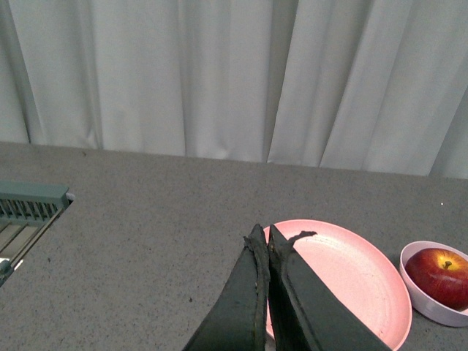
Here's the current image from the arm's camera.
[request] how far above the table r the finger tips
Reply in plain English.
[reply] I'd estimate 11.2 inches.
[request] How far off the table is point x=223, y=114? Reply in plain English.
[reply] It's 4.5 inches up.
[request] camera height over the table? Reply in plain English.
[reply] It's 14.0 inches up.
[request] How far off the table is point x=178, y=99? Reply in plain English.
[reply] Its height is 5.7 inches.
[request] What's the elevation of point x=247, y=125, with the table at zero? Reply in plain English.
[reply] It's 3.7 inches up.
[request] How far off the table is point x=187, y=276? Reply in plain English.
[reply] Its height is 0.0 inches.
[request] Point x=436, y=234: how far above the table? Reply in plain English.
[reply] Its height is 0.0 inches.
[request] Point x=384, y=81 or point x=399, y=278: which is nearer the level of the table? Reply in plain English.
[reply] It's point x=399, y=278.
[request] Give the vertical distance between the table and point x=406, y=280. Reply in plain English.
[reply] Its height is 1.4 inches.
